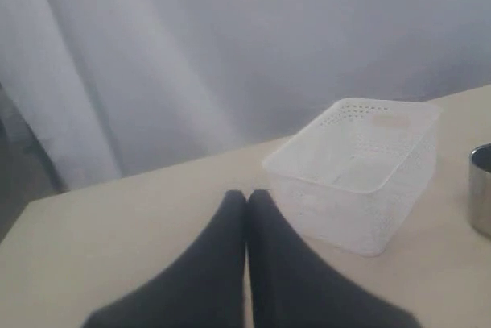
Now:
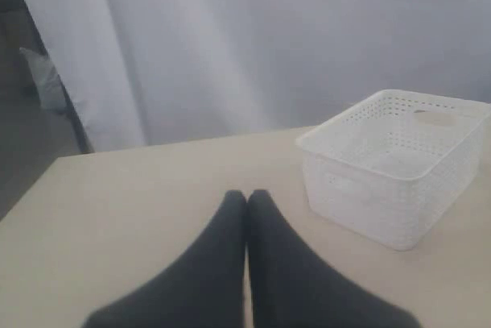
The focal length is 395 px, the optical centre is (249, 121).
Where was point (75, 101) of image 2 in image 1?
[42, 139]
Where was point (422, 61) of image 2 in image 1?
[378, 61]
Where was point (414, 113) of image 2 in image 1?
[372, 118]
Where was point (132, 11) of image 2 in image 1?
[90, 44]
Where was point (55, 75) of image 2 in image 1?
[19, 115]
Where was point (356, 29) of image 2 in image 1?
[313, 37]
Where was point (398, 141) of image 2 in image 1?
[361, 145]
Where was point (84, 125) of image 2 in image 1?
[54, 162]
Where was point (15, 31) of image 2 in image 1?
out of view
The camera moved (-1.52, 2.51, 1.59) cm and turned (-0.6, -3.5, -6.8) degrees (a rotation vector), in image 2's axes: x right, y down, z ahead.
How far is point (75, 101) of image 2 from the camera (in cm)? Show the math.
In image 1: (42, 139)
Lens distortion: small
Corrected for the turn = (42, 139) rotated by (0.6, 3.5, 6.8) degrees = (71, 112)
Shift in y = 112 - 101 = 11 px
Pixels from centre = 112 - 121 = -9 px
Depth = (focal length * move down - pixels from centre * move ahead) / shift = (395 * 2.51 - (-9) * 1.59) / 11 = (991.45 - (-14.31)) / 11 = 1005.76 / 11 = 91.4 cm
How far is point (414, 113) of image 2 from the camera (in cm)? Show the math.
In image 1: (372, 118)
Lens distortion: small
Corrected for the turn = (372, 118) rotated by (0.6, 3.5, 6.8) degrees = (399, 130)
Shift in y = 130 - 113 = 17 px
Pixels from centre = 130 - 121 = 9 px
Depth = (focal length * move down - pixels from centre * move ahead) / shift = (395 * 2.51 - 9 * 1.59) / 17 = (991.45 - 14.31) / 17 = 977.14 / 17 = 57.5 cm
